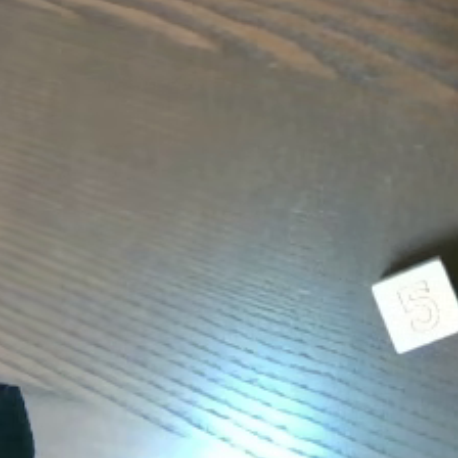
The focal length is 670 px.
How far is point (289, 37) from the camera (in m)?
0.320
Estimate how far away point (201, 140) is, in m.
0.324
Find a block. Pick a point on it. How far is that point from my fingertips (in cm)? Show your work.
Where the fingertips would meet: pixel (321, 422), depth ~ 9.5 cm
Block: pixel (420, 307), depth ~ 27.0 cm
Forward = object depth - fingertip depth = 27.0 - 9.5 = 17.5 cm
Right of the fingertips ~ 3.8 cm
Down from the fingertips ~ 1.5 cm
Distance = sqrt(forward**2 + right**2 + down**2) = sqrt(17.5**2 + 3.8**2 + 1.5**2) = 18.0 cm
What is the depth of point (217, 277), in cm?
31.8
